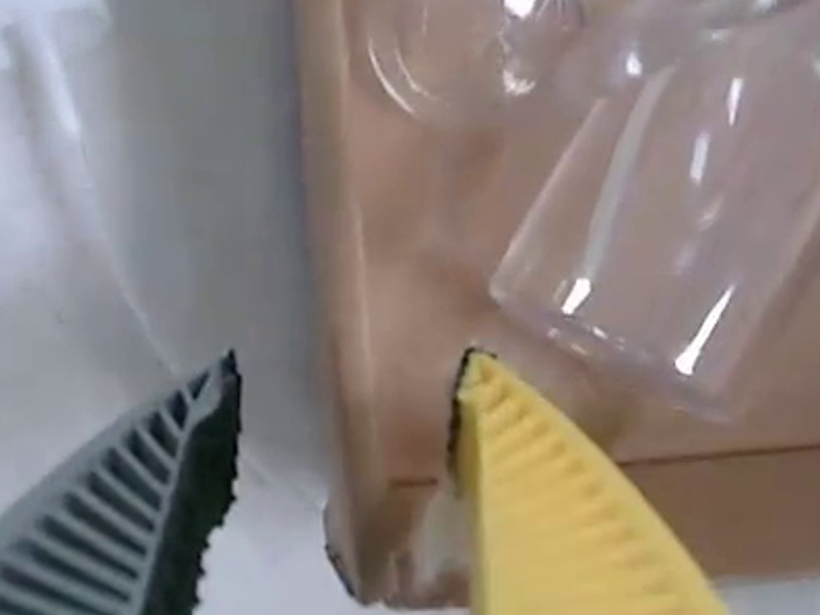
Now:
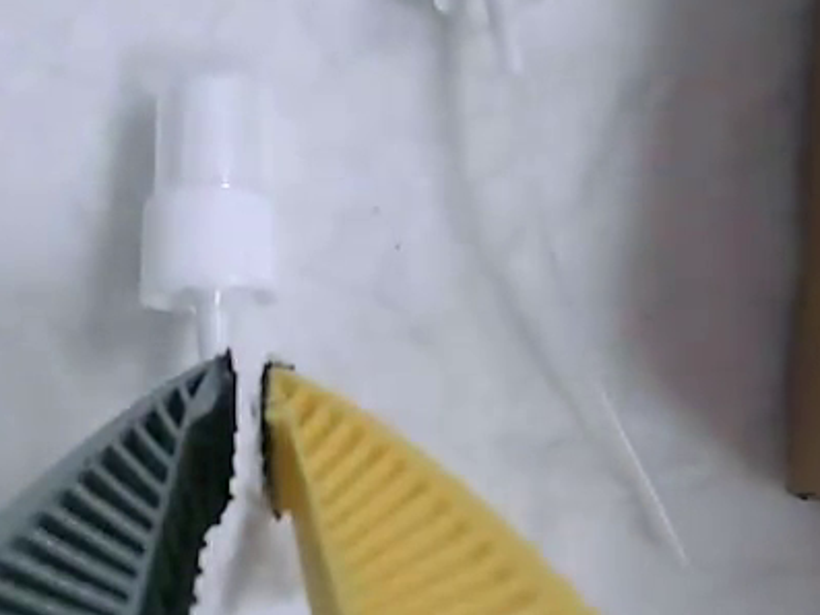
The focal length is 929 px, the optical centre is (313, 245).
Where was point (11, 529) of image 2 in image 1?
on the gripper
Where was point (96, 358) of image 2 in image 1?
out of view
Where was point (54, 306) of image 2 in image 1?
out of view
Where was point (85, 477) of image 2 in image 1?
on the gripper
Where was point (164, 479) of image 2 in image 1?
on the gripper
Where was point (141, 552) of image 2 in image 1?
on the gripper
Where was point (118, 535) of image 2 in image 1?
on the gripper
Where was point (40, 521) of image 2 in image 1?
on the gripper
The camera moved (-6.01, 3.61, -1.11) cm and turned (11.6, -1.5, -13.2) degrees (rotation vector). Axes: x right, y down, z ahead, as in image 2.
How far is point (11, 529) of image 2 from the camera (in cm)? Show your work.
In image 1: it moves with the camera, so can't triangulate
Depth by eye ≈ 9.4 cm
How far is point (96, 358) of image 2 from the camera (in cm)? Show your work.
In image 1: out of view, so can't triangulate
Depth by eye ≈ 16.0 cm
